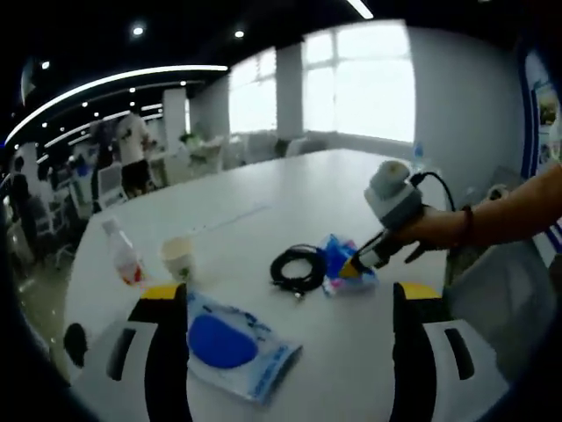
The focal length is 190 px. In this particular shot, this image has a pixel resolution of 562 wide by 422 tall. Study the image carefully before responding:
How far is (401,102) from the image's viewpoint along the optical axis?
1709 mm

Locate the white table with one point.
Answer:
[351,189]

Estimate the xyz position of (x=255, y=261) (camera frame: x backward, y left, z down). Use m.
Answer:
(-0.375, 0.071, 0.116)

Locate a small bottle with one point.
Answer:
[123, 260]

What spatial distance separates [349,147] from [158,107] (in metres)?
5.958

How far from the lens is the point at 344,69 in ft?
6.633

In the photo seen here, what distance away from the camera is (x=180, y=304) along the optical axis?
3.01 inches

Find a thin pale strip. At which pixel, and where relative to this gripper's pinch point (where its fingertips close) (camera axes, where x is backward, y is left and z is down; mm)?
[237,218], offset (-422, 152, -13)

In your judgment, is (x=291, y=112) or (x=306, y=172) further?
(x=291, y=112)

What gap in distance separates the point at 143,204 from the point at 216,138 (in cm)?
291.3

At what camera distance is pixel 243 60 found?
125.03 inches

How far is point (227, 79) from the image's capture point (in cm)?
371.9

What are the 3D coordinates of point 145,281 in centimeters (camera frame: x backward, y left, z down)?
(-22.4, 24.0, 12.7)

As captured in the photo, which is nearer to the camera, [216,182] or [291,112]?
[216,182]

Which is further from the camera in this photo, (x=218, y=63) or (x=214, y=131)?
(x=214, y=131)

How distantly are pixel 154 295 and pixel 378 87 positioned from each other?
2.653m

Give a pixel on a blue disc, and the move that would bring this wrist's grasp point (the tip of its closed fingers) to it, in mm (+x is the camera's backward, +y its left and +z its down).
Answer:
(230, 345), offset (-66, 76, 137)

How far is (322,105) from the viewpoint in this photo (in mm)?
2495

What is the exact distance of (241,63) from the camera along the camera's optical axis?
3.267 metres

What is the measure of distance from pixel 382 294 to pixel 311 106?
9.588 feet

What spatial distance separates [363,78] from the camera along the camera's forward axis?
1.909 m

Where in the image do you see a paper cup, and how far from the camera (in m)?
(178, 258), 0.262 m

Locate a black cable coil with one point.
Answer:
[297,268]
